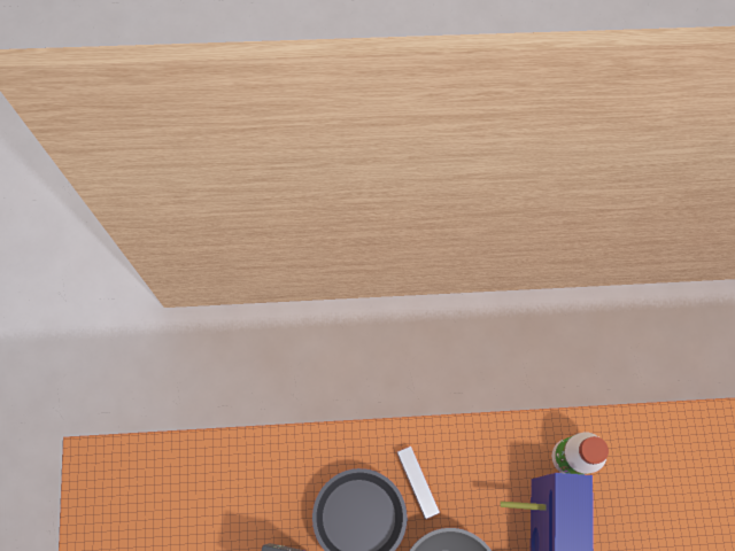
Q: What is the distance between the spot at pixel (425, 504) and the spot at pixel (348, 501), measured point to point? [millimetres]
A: About 91 millimetres.
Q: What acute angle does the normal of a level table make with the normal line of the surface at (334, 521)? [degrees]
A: About 0 degrees.
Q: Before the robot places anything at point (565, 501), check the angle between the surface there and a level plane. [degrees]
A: About 0 degrees.
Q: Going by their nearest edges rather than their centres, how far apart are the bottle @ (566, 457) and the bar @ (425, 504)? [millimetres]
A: About 155 millimetres.
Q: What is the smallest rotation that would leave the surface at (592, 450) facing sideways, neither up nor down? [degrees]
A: About 90 degrees.
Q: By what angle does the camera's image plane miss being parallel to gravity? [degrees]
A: About 73 degrees.
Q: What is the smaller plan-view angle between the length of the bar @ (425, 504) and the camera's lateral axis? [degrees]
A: About 67 degrees.
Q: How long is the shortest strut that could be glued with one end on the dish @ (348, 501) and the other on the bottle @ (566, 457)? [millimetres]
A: About 192 millimetres.
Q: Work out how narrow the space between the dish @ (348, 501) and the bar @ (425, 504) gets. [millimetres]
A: About 19 millimetres.
